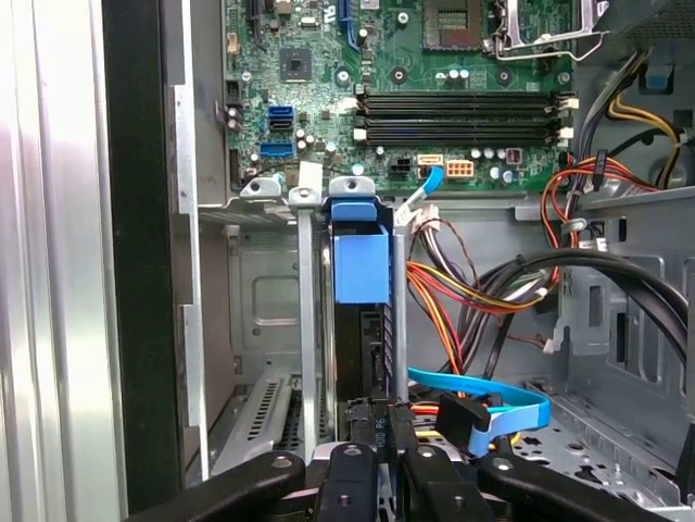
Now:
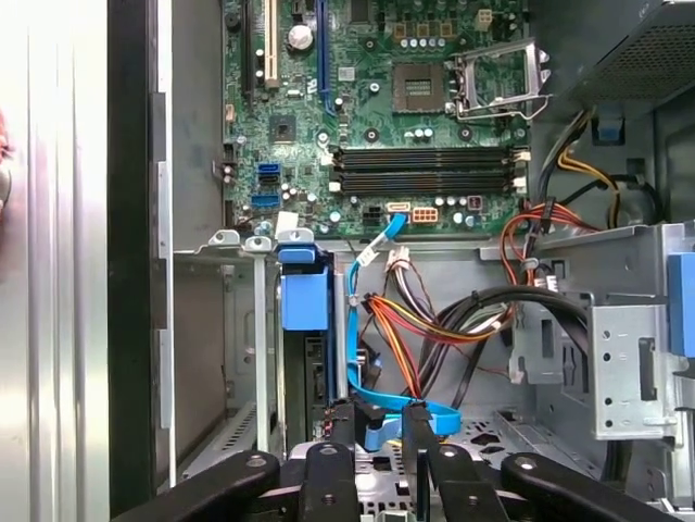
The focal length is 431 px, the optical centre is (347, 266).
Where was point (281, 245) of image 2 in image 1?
[334, 197]
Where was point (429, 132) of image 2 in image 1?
[464, 73]
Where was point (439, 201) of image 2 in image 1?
[475, 154]
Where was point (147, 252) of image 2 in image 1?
[165, 205]
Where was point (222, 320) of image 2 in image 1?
[226, 287]
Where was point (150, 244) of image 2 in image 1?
[169, 195]
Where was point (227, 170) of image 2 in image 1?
[232, 112]
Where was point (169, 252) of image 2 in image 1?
[193, 206]
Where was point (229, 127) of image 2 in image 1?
[232, 61]
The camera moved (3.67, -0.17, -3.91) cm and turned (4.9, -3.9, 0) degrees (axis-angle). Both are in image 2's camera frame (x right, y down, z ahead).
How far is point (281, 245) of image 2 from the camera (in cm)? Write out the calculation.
In image 1: (334, 197)
Lens distortion: small
With the camera's turn undone = (334, 197) rotated by (-4.9, 3.9, 0) degrees = (363, 234)
Parallax in x = 363 - 281 = 82 px
Pixels from centre = 363 - 347 = 16 px
Depth = (focal length · move right - pixels from centre · move ahead) / parallax = (431 · 3.67 - 16 · (-3.91)) / 82 = (1581.77 - (-62.56)) / 82 = 1644.33 / 82 = 20.1 cm
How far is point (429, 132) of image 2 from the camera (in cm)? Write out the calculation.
In image 1: (464, 73)
Lens distortion: small
With the camera's turn undone = (464, 73) rotated by (-4.9, 3.9, 0) degrees = (492, 112)
Parallax in x = 492 - 429 = 63 px
Pixels from centre = 492 - 347 = 145 px
Depth = (focal length · move right - pixels from centre · move ahead) / parallax = (431 · 3.67 - 145 · (-3.91)) / 63 = (1581.77 - (-566.95)) / 63 = 2148.72 / 63 = 34.1 cm
